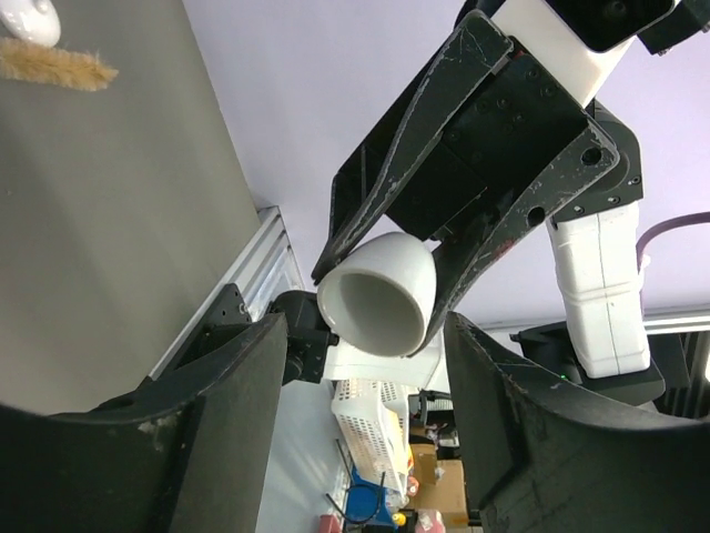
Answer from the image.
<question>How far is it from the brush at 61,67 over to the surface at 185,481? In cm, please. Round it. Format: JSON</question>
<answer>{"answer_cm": 36}</answer>
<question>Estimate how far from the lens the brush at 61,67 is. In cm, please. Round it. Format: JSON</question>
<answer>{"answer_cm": 32}</answer>
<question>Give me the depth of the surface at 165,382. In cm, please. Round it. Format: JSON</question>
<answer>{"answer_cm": 9}</answer>
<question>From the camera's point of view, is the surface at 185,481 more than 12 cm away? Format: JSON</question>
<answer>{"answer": false}</answer>
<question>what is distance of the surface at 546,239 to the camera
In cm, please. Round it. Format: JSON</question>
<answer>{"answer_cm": 70}</answer>
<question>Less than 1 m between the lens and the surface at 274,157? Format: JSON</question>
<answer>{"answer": true}</answer>
